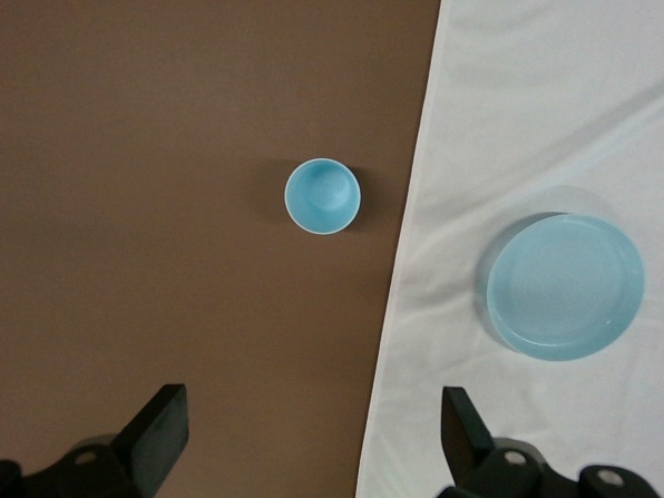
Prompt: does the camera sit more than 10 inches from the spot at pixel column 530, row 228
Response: yes

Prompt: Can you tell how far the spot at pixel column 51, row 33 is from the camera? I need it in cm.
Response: roughly 49.4 centimeters

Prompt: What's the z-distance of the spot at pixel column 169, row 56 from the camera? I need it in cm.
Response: roughly 49.2 centimeters

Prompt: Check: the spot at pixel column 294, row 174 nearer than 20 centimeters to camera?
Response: no

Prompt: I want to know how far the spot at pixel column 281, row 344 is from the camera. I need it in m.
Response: roughly 0.562 meters

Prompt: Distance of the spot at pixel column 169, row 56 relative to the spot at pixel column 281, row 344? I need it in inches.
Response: roughly 14.6 inches

